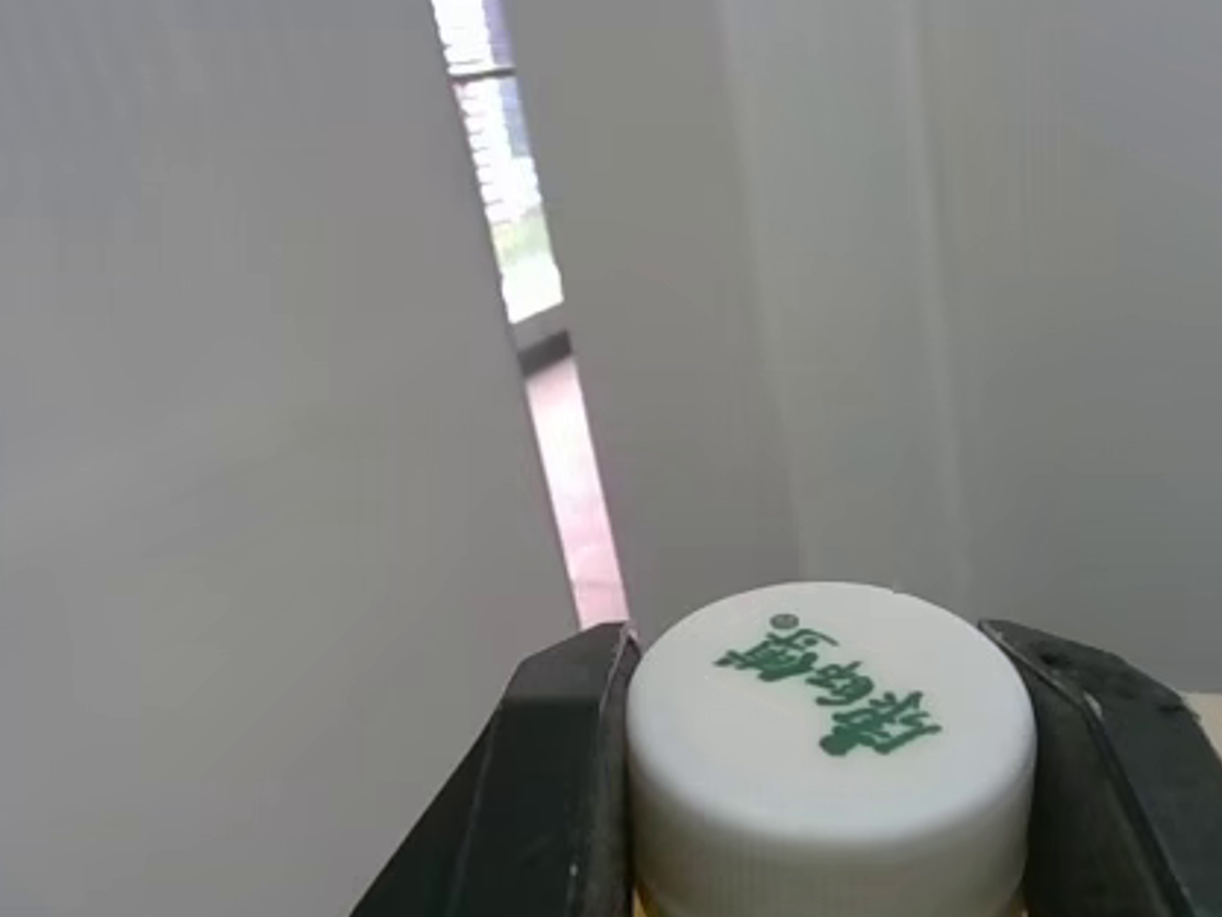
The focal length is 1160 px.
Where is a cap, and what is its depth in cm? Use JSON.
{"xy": [832, 739], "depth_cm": 8.1}
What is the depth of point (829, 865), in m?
0.074
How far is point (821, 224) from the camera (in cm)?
89.2
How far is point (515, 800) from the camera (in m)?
0.071
